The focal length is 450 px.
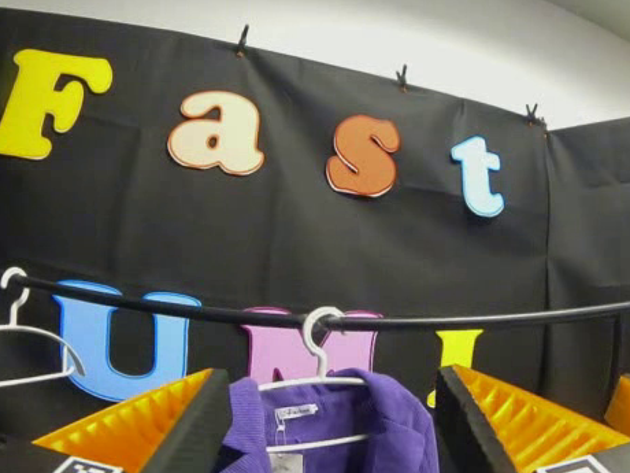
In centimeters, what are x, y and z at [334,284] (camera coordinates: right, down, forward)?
(4.4, 12.5, 98.8)

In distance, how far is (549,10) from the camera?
202.6 cm

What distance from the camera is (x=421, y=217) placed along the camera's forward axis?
1091mm

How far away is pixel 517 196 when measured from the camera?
1.176 m

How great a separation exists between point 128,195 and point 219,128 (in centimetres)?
29.6

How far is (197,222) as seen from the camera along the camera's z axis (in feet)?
3.098

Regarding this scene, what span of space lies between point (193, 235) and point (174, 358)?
0.307 metres

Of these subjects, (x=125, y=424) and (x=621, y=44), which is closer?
(x=125, y=424)

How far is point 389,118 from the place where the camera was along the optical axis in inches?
46.45

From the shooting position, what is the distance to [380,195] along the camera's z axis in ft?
3.561

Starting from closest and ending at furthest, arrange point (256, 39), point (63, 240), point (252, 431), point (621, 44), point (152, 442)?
point (152, 442) → point (252, 431) → point (63, 240) → point (256, 39) → point (621, 44)

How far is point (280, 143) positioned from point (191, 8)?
0.995m

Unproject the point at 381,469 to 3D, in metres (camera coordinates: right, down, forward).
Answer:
(0.070, 0.306, 0.431)

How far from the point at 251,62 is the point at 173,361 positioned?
0.897 m

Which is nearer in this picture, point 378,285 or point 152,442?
point 152,442

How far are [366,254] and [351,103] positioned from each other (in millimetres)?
491

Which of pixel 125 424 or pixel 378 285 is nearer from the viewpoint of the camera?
pixel 125 424

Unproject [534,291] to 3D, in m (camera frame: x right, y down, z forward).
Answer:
(0.600, 0.194, 1.100)

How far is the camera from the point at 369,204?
1.071 m

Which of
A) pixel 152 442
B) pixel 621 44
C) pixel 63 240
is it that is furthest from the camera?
pixel 621 44

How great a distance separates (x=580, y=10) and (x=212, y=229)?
8.830 feet

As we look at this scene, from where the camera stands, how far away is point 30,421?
0.710 meters

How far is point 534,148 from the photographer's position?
4.169 feet
